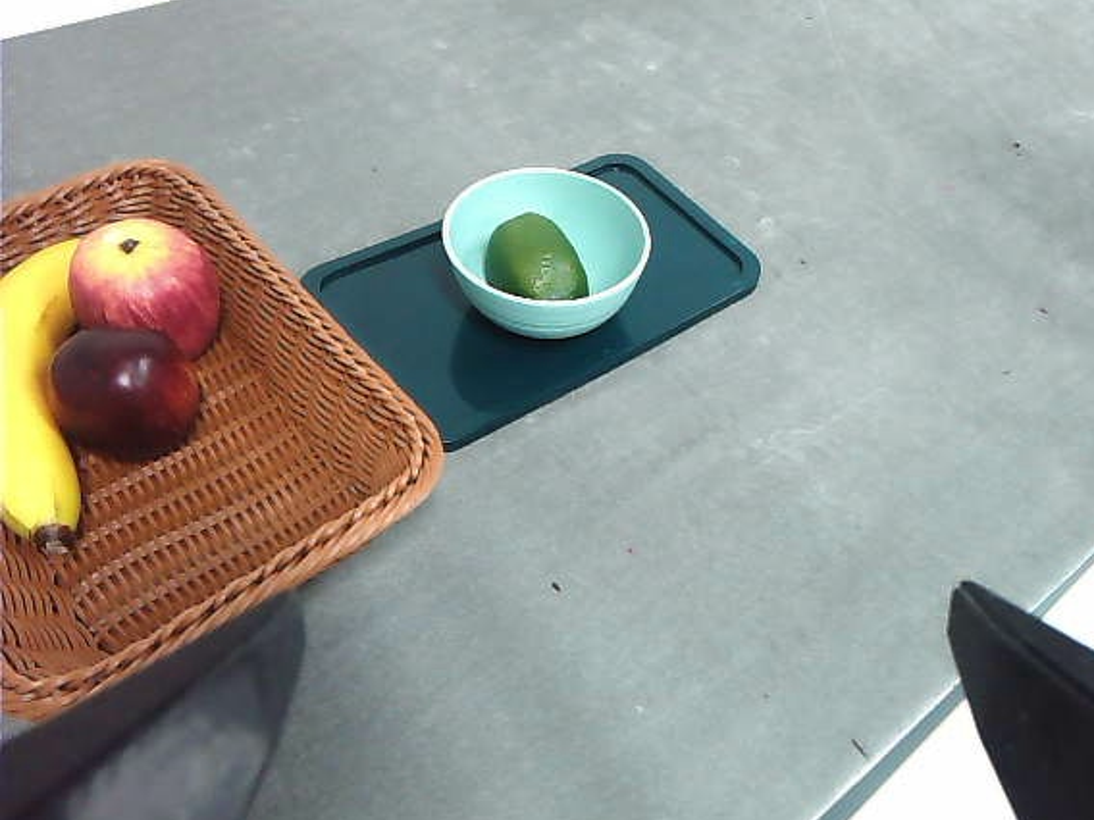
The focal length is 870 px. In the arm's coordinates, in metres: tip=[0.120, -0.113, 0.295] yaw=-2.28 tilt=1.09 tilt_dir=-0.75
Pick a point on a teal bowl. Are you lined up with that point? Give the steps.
Teal bowl: pixel (615, 239)
Where the gripper would land if it went straight down: below the image
Offset right in the image ≈ 0.007 m
Offset up in the image ≈ 0.374 m
Image right, in the arm's axes = (cos(yaw), sin(yaw)) = (cos(-2.28), sin(-2.28)) = (-0.651, -0.759)
Image up, in the arm's axes = (-sin(yaw), cos(yaw)) = (0.759, -0.651)
Move = offset right · image right + offset up · image up = 0.007 · (-0.651, -0.759) + 0.374 · (0.759, -0.651) = (0.279, -0.249) m
Goal = tip + move = (0.120, -0.113) + (0.279, -0.249) = (0.399, -0.362) m
Distance to move = √(0.279² + (-0.249)²) = 0.374 m
Lined up (within 0.02 m)? 0.374 ≥ 0.02, so no
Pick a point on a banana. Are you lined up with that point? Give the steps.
Banana: pixel (29, 403)
Where the gripper would land if it went straight down: below the image
Offset right in the image ≈ -0.267 m
Offset up in the image ≈ 0.215 m
Image right, in the arm's axes = (cos(yaw), sin(yaw)) = (cos(-2.28), sin(-2.28)) = (-0.651, -0.759)
Image up, in the arm's axes = (-sin(yaw), cos(yaw)) = (0.759, -0.651)
Move = offset right · image right + offset up · image up = -0.267 · (-0.651, -0.759) + 0.215 · (0.759, -0.651) = (0.337, 0.063) m
Goal = tip + move = (0.120, -0.113) + (0.337, 0.063) = (0.457, -0.050) m
Distance to move = √(0.337² + 0.063²) = 0.343 m
Lined up (within 0.02 m)? 0.343 ≥ 0.02, so no
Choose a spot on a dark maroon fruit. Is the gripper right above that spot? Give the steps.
Dark maroon fruit: pixel (126, 391)
Where the gripper would land if it went straight down: below the image
Offset right in the image ≈ -0.218 m
Offset up in the image ≈ 0.214 m
Image right, in the arm's axes = (cos(yaw), sin(yaw)) = (cos(-2.28), sin(-2.28)) = (-0.651, -0.759)
Image up, in the arm's axes = (-sin(yaw), cos(yaw)) = (0.759, -0.651)
Move = offset right · image right + offset up · image up = -0.218 · (-0.651, -0.759) + 0.214 · (0.759, -0.651) = (0.304, 0.026) m
Goal = tip + move = (0.120, -0.113) + (0.304, 0.026) = (0.424, -0.087) m
Distance to move = √(0.304² + 0.026²) = 0.305 m
Lined up (within 0.02 m)? 0.305 ≥ 0.02, so no
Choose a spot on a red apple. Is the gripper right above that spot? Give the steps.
Red apple: pixel (145, 283)
Where the gripper would land if it went straight down: below the image
Offset right in the image ≈ -0.225 m
Offset up in the image ≈ 0.273 m
Image right, in the arm's axes = (cos(yaw), sin(yaw)) = (cos(-2.28), sin(-2.28)) = (-0.651, -0.759)
Image up, in the arm's axes = (-sin(yaw), cos(yaw)) = (0.759, -0.651)
Move = offset right · image right + offset up · image up = -0.225 · (-0.651, -0.759) + 0.273 · (0.759, -0.651) = (0.354, -0.007) m
Goal = tip + move = (0.120, -0.113) + (0.354, -0.007) = (0.474, -0.120) m
Distance to move = √(0.354² + (-0.007)²) = 0.354 m
Lined up (within 0.02 m)? 0.354 ≥ 0.02, so no
